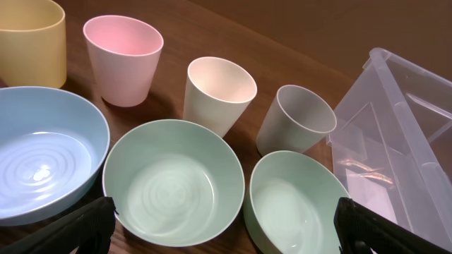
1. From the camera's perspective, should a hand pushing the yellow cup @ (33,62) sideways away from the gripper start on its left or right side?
Right.
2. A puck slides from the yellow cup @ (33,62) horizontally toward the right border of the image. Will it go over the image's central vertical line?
Yes.
